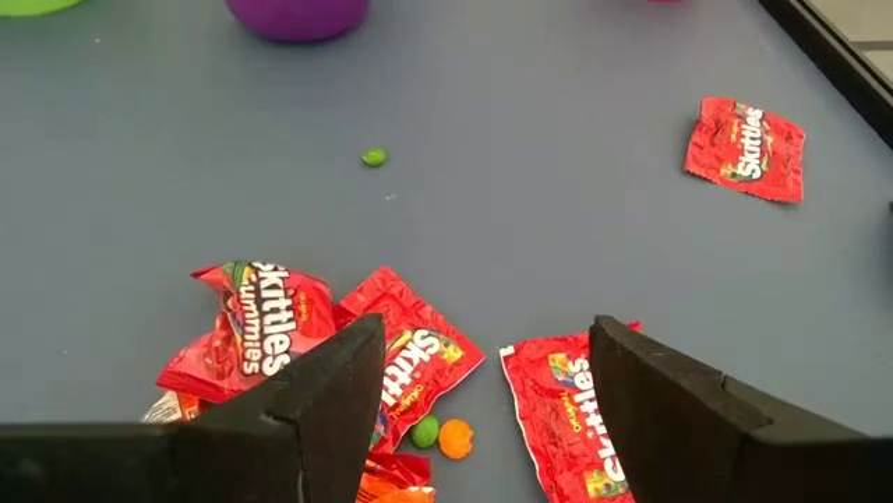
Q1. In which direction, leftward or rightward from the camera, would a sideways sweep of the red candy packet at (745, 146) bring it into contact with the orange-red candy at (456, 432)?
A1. leftward

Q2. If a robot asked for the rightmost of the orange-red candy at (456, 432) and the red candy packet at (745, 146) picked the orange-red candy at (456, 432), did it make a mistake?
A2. yes

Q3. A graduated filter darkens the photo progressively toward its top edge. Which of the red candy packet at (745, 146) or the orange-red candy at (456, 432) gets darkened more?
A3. the red candy packet

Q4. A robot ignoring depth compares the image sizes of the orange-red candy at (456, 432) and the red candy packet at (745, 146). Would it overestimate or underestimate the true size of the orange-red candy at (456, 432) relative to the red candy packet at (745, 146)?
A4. overestimate

